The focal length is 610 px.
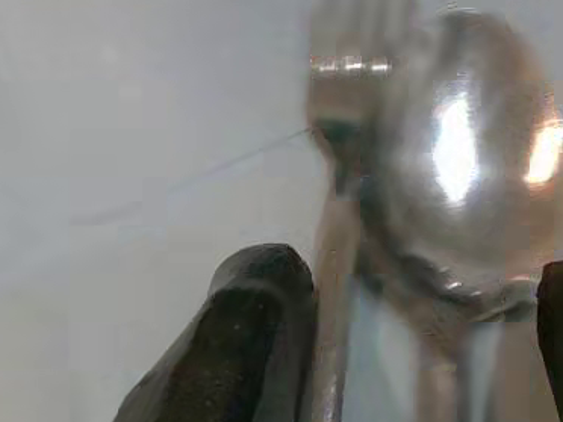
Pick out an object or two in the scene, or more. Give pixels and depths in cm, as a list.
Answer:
- fork (348,114): 13.3 cm

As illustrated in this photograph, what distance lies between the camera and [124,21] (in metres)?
0.165

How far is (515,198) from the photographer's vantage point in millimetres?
109

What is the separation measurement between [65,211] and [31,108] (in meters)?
0.033

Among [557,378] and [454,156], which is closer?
[557,378]

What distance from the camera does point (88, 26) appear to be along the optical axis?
0.164 meters

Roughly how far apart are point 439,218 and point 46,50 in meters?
0.105

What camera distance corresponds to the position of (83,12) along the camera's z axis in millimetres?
168

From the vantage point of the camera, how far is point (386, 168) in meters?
0.116

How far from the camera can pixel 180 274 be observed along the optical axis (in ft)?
0.360

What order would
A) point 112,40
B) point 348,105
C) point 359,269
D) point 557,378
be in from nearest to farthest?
point 557,378 < point 359,269 < point 348,105 < point 112,40

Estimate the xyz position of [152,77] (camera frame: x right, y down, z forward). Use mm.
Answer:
(-30, -31, 150)

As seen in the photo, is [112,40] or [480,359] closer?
[480,359]

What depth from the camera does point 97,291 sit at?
109 mm

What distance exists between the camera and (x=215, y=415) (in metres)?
0.063

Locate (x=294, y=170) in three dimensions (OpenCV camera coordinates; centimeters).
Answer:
(0.3, -0.8, 12.5)

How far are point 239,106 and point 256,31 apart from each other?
1.18 inches

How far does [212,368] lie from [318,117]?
0.263 ft
